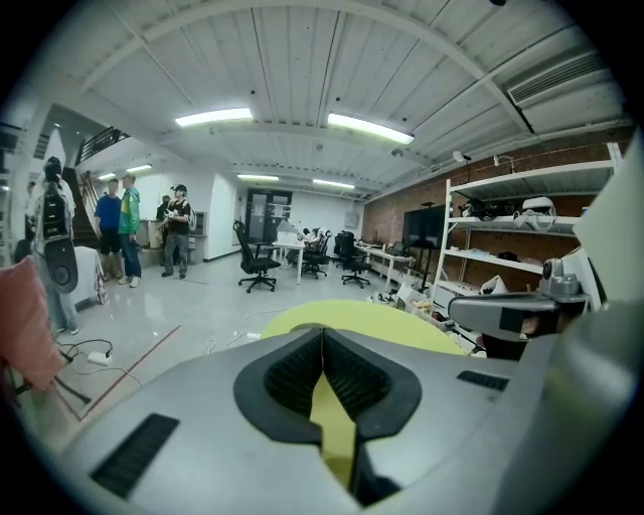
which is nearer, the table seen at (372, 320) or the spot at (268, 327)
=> spot at (268, 327)
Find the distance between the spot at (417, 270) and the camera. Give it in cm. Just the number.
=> 259
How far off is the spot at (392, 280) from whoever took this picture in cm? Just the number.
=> 397
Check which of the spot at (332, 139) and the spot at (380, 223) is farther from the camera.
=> spot at (380, 223)
